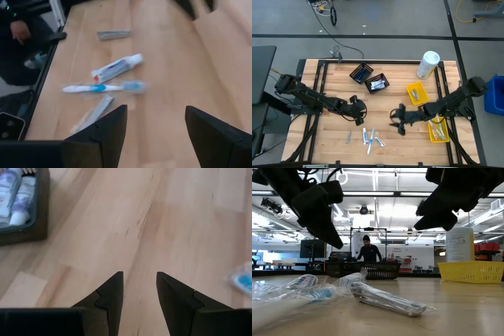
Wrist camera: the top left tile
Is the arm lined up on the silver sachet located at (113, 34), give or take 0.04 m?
no
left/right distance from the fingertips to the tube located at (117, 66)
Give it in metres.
Maybe 0.061 m left.
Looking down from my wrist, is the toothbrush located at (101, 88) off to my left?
yes
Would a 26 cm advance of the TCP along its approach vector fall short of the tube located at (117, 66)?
no
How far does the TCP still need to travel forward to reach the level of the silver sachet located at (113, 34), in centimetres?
Around 26.6 cm to go.
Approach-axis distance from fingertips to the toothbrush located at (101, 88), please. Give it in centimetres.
14.9 cm in the pointing direction.
